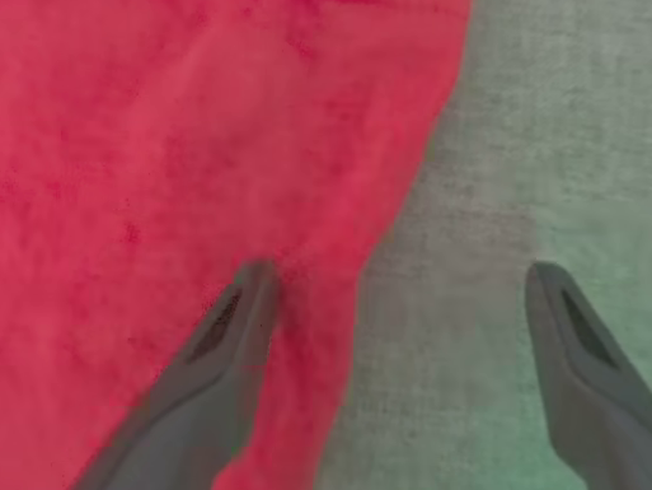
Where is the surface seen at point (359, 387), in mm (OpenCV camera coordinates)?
(7, 30, 135)

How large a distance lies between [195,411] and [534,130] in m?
0.10

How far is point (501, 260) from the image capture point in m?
0.14

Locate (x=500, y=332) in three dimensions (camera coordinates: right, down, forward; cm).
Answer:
(3.7, 1.9, 13.4)

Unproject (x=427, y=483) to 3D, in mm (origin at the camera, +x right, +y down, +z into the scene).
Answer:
(21, 49, 134)

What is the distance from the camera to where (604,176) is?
13.4cm

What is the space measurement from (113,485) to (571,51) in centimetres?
12.2

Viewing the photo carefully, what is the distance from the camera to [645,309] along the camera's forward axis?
5.18 inches

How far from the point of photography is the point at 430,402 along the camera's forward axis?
135mm

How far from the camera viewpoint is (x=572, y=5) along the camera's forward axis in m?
0.13

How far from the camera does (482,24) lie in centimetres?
13.6

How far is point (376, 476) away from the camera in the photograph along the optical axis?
13.5 centimetres

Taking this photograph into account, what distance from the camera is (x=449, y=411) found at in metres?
0.13

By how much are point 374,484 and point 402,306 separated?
1.44 inches

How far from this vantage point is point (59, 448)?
0.12m
